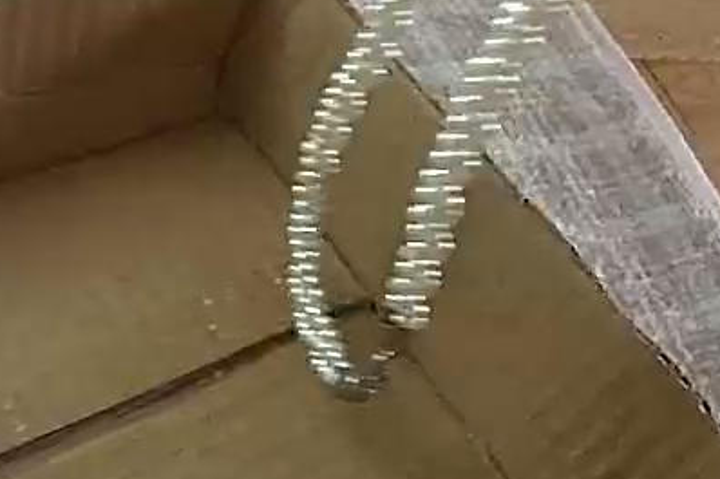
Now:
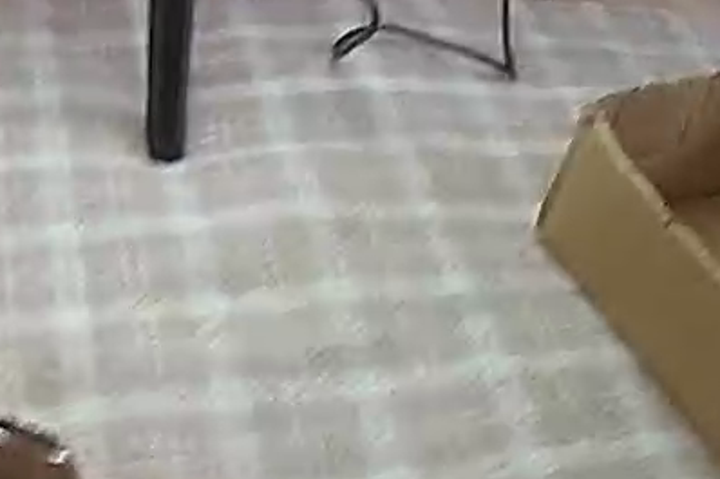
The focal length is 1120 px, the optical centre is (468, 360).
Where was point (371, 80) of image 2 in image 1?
out of view
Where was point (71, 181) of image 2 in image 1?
out of view
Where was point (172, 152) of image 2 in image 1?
out of view
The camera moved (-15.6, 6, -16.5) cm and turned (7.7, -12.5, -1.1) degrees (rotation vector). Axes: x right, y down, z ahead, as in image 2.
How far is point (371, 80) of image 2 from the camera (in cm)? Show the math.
Same point in image 1: out of view, so can't triangulate
Depth ≈ 48.8 cm
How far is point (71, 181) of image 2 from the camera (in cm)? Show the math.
Same point in image 1: out of view, so can't triangulate
Depth ≈ 39.8 cm
